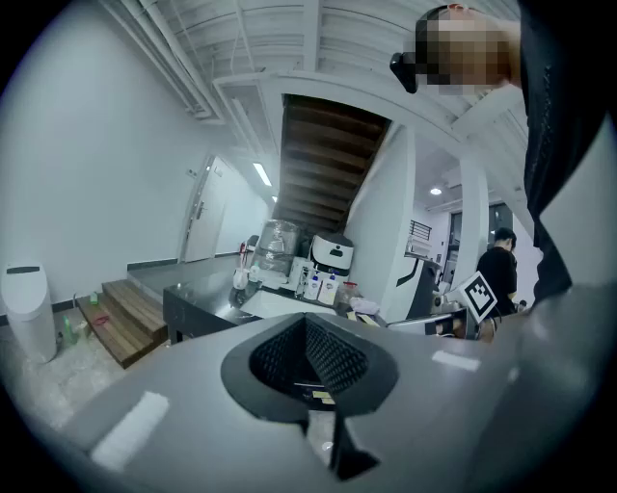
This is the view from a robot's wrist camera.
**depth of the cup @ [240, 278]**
approx. 0.64 m

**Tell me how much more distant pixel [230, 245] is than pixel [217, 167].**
approx. 1.49 m

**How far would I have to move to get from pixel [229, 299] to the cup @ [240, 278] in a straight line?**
approx. 0.12 m

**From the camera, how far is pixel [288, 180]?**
approx. 2.28 m

